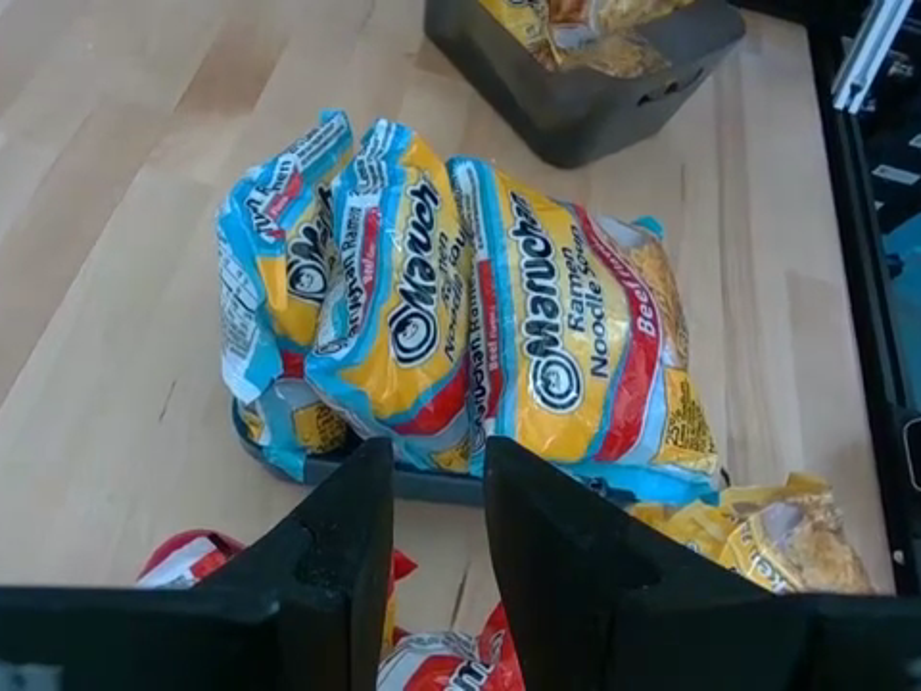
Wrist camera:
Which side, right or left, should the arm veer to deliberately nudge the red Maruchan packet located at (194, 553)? left
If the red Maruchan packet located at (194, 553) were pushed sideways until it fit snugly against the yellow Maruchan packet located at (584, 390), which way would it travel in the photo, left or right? right
